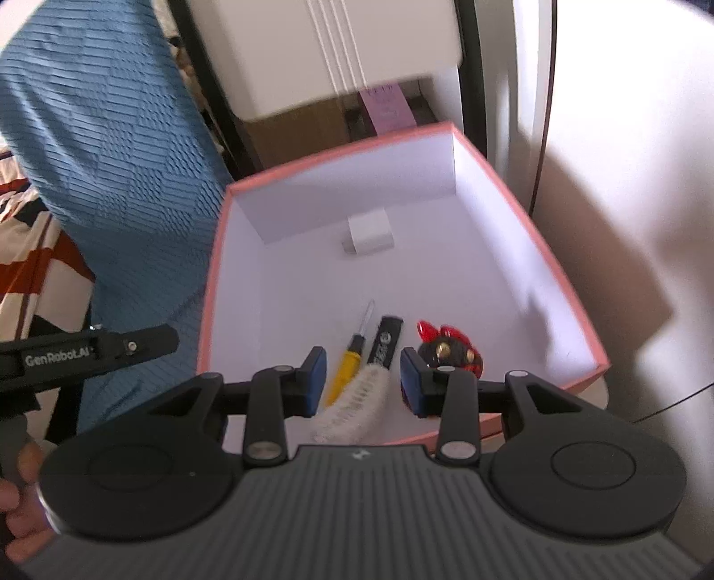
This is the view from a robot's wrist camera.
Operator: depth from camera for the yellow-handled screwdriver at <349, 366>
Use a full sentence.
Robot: The camera sees the yellow-handled screwdriver at <349, 366> at a depth of 13.0 inches.
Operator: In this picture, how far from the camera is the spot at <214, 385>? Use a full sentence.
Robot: By my estimate, the spot at <214, 385> is 3.1 inches from the camera.
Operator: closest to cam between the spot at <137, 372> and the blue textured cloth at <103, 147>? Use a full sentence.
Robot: In the comparison between the spot at <137, 372> and the blue textured cloth at <103, 147>, the closer to the camera is the blue textured cloth at <103, 147>.
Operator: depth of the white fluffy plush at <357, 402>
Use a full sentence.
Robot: Along the camera's viewing axis, the white fluffy plush at <357, 402> is 11.5 inches out.
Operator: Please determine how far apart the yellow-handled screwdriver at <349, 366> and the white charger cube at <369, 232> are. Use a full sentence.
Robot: The distance separating the yellow-handled screwdriver at <349, 366> and the white charger cube at <369, 232> is roughly 6.8 inches.
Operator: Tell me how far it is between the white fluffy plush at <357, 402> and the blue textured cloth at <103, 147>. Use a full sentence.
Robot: Taking depth into account, the white fluffy plush at <357, 402> and the blue textured cloth at <103, 147> are 18.9 inches apart.
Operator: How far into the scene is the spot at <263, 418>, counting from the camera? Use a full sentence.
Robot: Looking through the camera, the spot at <263, 418> is about 2.6 inches away.
